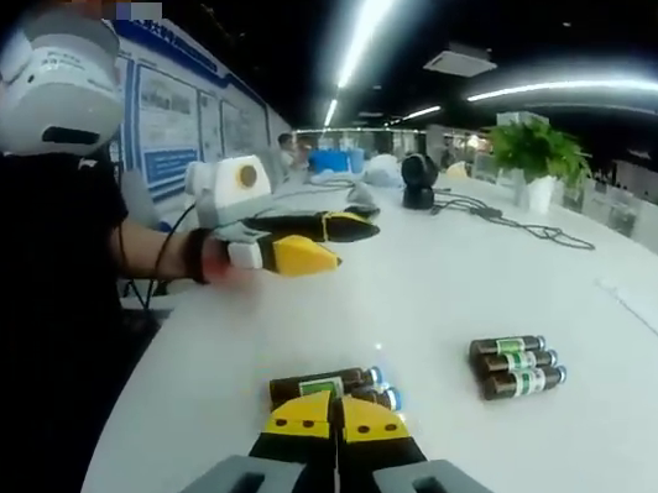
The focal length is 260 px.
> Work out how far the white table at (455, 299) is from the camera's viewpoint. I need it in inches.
roughly 9.7in
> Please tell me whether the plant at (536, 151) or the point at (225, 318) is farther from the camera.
the plant at (536, 151)
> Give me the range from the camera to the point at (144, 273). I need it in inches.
roughly 12.1in
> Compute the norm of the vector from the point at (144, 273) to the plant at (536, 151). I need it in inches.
roughly 38.5in
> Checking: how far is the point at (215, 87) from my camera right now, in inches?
roughly 117.5in
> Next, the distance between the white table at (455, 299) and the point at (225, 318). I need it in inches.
roughly 9.2in
